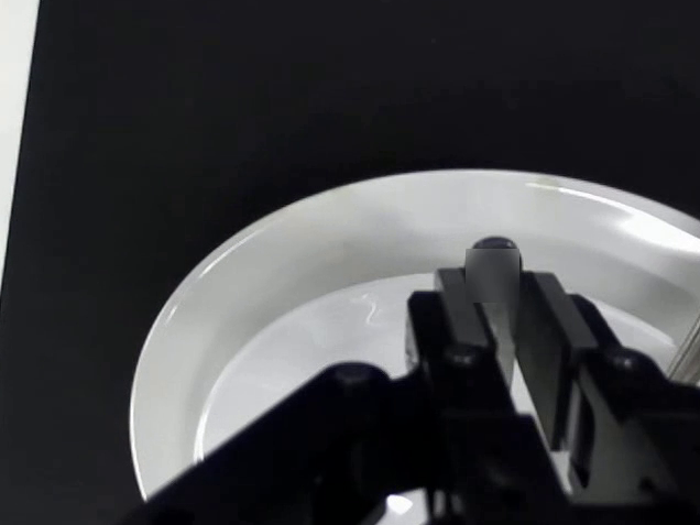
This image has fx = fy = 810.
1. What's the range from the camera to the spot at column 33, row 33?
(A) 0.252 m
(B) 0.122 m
A
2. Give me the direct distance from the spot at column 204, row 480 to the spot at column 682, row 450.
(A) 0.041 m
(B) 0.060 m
B
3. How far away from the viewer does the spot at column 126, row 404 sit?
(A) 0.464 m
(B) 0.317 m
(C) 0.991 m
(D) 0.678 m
B
